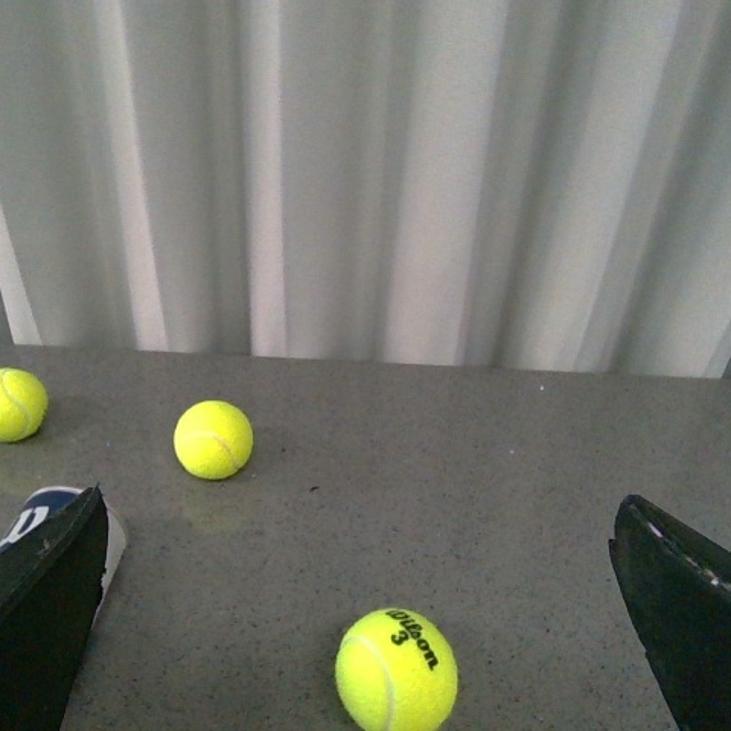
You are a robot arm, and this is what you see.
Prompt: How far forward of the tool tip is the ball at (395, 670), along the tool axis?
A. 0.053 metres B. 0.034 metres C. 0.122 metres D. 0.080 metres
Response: C

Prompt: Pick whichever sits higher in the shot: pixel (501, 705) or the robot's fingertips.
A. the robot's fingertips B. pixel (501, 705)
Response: A

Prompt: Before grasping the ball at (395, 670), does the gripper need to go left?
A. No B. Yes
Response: A

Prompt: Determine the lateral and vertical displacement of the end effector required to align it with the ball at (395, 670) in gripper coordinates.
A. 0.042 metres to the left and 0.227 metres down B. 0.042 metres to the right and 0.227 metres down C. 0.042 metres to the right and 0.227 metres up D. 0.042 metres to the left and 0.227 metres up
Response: B

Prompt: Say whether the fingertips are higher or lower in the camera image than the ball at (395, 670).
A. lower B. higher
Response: B

